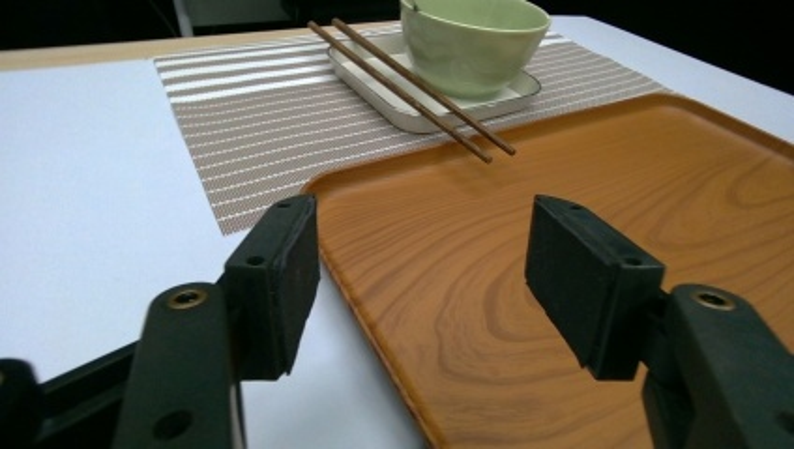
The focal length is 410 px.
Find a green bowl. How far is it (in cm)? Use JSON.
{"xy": [472, 38], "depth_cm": 28.6}
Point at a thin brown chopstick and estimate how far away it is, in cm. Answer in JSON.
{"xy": [315, 27], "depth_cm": 38.7}
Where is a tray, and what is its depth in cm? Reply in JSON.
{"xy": [682, 174], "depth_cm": 29.0}
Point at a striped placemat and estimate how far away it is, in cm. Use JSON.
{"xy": [276, 124], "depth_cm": 28.8}
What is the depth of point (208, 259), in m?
0.192
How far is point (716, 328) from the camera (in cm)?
6.3
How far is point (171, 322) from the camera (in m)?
0.064
